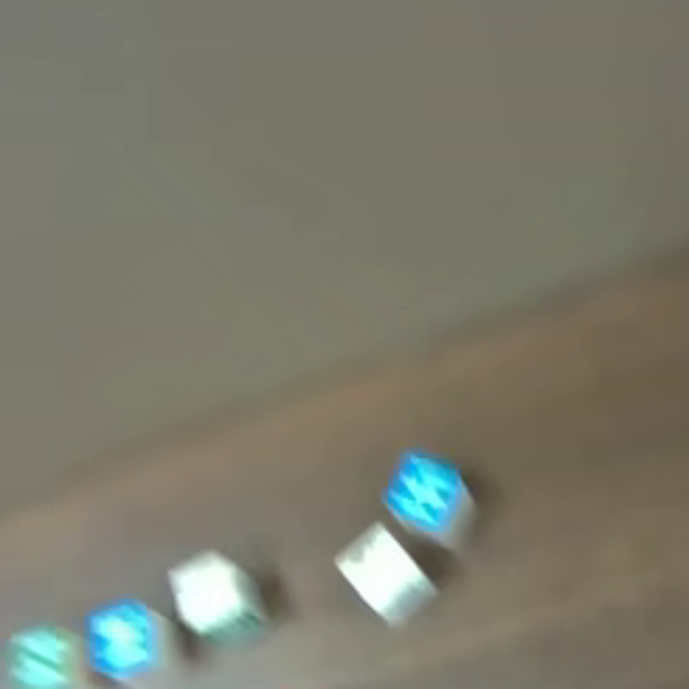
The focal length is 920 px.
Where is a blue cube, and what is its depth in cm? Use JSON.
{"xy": [426, 496], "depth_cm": 46.7}
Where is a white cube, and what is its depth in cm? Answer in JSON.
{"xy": [375, 563], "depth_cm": 45.8}
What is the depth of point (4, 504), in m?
0.584
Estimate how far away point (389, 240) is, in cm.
46.5
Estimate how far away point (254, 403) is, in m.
0.556
